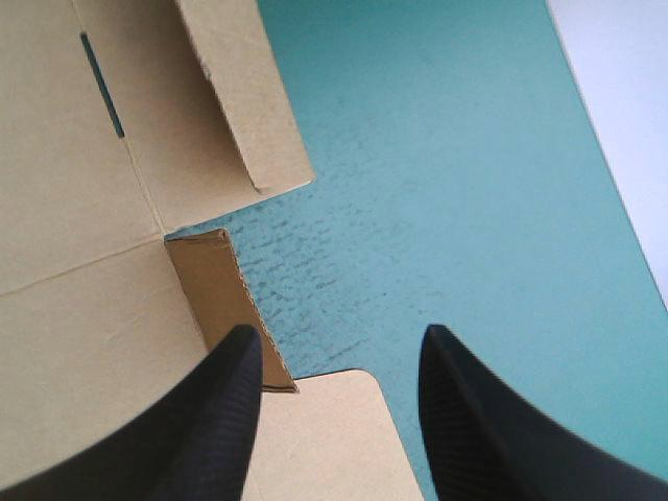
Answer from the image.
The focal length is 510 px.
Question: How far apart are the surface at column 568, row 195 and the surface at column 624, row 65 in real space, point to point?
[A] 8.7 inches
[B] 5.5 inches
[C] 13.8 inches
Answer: B

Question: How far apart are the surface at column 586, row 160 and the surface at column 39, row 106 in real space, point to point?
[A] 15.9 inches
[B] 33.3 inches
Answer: A

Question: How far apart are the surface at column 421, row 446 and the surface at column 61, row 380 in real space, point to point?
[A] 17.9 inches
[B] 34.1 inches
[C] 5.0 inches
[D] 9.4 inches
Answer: D

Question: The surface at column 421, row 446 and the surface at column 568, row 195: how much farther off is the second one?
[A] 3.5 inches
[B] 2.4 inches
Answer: B

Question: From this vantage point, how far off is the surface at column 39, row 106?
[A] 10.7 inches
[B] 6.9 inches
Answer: A

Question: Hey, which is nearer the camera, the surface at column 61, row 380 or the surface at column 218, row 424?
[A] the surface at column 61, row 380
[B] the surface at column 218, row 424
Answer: B

